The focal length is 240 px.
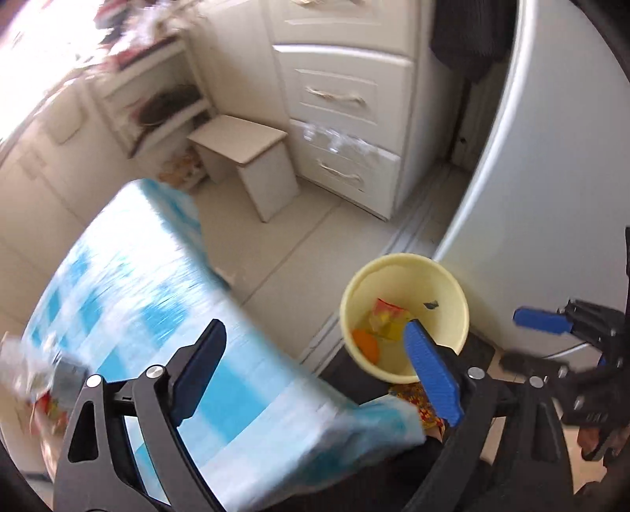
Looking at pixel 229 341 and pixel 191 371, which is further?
pixel 229 341

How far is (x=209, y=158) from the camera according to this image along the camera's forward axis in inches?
31.90

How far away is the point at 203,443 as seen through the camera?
0.474 feet

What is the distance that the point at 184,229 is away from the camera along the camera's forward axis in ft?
1.619

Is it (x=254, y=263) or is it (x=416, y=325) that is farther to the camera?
(x=254, y=263)

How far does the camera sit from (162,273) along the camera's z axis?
23.8 cm

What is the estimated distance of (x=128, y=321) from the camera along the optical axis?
0.697ft

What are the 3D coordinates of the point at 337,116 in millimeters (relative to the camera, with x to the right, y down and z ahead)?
(56, -322, 492)

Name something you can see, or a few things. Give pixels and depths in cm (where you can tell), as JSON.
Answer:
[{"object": "yellow bin", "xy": [405, 319]}, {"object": "checked tablecloth", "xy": [130, 299], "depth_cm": 22.7}, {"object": "cabinet drawers", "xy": [347, 98], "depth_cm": 42.4}]

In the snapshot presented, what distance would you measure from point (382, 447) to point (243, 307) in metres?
0.576

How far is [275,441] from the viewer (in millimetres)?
143

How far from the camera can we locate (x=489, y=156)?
215 mm

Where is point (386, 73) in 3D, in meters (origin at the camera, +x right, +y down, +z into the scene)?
(0.131, -0.328, 0.329)

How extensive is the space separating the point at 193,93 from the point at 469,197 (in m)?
0.988

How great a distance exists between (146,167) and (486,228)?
105.1 cm

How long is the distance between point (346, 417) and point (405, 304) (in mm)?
421

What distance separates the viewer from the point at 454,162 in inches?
34.09

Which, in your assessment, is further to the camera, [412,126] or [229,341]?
[412,126]
